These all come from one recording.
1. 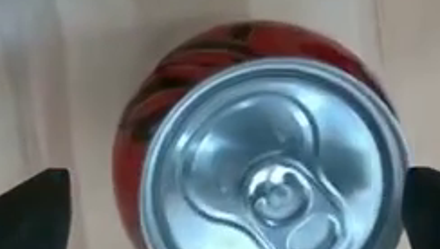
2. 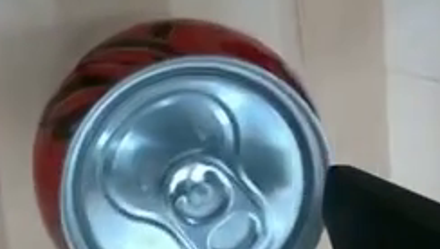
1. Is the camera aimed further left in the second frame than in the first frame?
no
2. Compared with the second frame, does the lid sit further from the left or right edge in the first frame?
left
